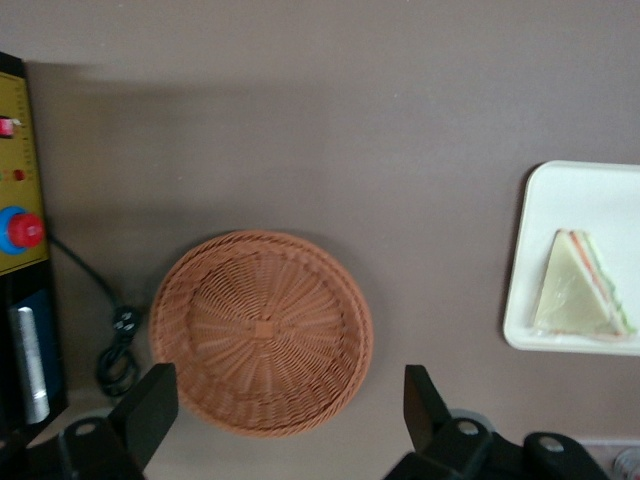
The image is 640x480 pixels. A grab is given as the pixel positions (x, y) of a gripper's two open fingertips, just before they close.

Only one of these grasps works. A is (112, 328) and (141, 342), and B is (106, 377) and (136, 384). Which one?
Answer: A

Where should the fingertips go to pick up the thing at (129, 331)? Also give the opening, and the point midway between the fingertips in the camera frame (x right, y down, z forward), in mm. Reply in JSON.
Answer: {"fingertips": [[108, 334], [140, 344]], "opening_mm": 48, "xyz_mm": [-287, 137, 559]}

